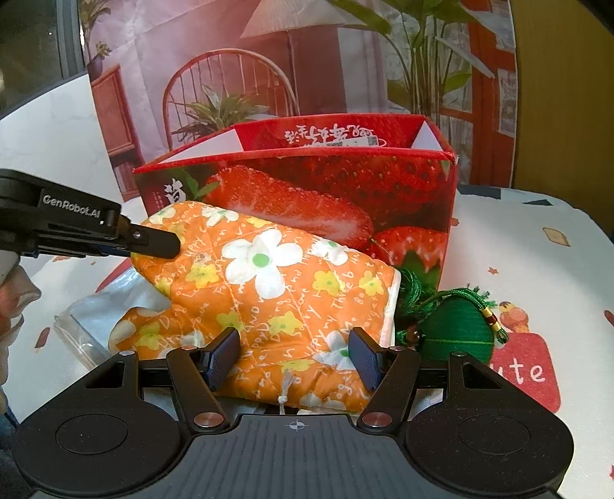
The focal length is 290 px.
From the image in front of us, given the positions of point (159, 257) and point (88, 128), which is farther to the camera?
point (88, 128)

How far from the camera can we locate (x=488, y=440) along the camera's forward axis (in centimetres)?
4.1

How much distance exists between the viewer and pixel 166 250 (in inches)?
6.81

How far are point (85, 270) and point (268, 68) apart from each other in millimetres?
605

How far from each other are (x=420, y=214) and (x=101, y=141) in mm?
1350

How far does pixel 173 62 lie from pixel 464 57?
762mm

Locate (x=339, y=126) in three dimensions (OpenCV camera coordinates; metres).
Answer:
(0.066, -0.217, 0.400)

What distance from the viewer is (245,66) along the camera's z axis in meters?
0.595

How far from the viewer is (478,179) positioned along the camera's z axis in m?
0.573

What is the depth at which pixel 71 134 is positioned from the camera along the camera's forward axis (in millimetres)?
865

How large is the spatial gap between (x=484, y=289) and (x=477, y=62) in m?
0.546

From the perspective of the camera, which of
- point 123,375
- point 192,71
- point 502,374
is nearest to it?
point 123,375

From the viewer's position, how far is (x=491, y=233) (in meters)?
0.323

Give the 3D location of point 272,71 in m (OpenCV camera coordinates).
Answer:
(-0.059, -0.486, 0.590)

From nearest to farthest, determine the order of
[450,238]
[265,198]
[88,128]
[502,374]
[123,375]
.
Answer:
[123,375]
[502,374]
[265,198]
[450,238]
[88,128]

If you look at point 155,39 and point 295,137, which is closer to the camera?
point 295,137

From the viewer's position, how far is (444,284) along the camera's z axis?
0.259 metres

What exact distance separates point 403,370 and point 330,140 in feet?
1.355

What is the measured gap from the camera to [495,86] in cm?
42.8

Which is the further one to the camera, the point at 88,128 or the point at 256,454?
the point at 88,128

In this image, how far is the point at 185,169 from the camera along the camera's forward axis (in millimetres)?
249

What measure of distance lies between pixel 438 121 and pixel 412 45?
189mm

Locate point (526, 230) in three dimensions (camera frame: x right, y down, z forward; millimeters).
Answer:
(335, -55, 317)
